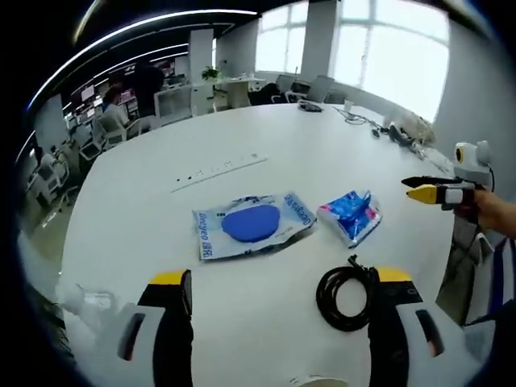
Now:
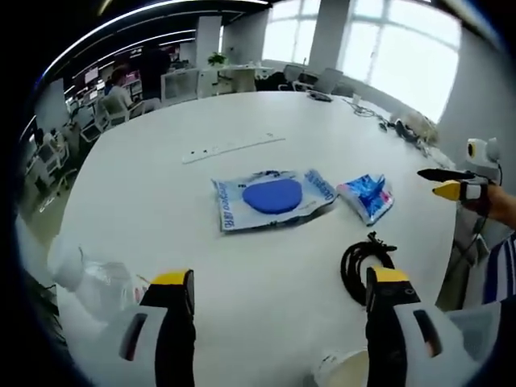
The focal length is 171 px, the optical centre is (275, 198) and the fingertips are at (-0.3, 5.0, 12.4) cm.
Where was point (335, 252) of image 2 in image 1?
[313, 279]
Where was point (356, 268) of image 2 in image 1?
[333, 295]
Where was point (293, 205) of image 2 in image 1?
[269, 233]
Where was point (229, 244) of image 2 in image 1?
[208, 274]
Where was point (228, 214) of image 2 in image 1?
[207, 244]
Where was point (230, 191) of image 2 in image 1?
[209, 221]
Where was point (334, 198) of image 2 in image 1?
[313, 223]
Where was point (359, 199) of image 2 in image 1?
[339, 222]
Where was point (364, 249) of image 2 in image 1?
[342, 273]
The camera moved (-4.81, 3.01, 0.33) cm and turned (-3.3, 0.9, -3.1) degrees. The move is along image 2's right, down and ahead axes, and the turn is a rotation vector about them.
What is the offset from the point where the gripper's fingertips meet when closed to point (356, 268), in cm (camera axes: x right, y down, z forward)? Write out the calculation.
In image 1: (333, 295)
Lens distortion: too large to triangulate
Estimated depth ~ 22.6 cm
Right of the camera ~ 12.6 cm
Down from the camera ~ 10.8 cm
Offset = (right, down, depth) - fingertips = (12.6, 10.8, 22.6) - (-0.3, 5.0, 12.4) = (12.9, 5.8, 10.2) cm
If I closed now, would that point be between the fingertips? no
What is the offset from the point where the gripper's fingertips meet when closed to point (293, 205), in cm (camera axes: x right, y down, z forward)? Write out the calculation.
In image 1: (269, 233)
Lens distortion: small
With the camera's turn undone = (269, 233) rotated by (3.3, -0.9, 3.1) degrees = (265, 222)
Shift in x = 265 - 293 = -28 px
Pixels from centre = 265 - 275 = -10 px
Depth = (focal length * move right - pixels from centre * move ahead) / shift = (171 * (-4.81) - (-10) * 0.33) / (-28) = (-822.51 - (-3.3)) / (-28) = -819.21 / (-28) = 29.3 cm
Right of the camera = (x - centre x) * depth / focal length = (293 - 275) * 29.3 / 171 = 3.1 cm
Down from the camera = (y - centre y) * depth / focal length = (205 - 198) * 29.3 / 171 = 1.2 cm
Offset = (right, down, depth) - fingertips = (3.1, 1.2, 29.3) - (-0.3, 5.0, 12.4) = (3.4, -3.8, 16.9) cm
If I closed now, would that point be between the fingertips? no
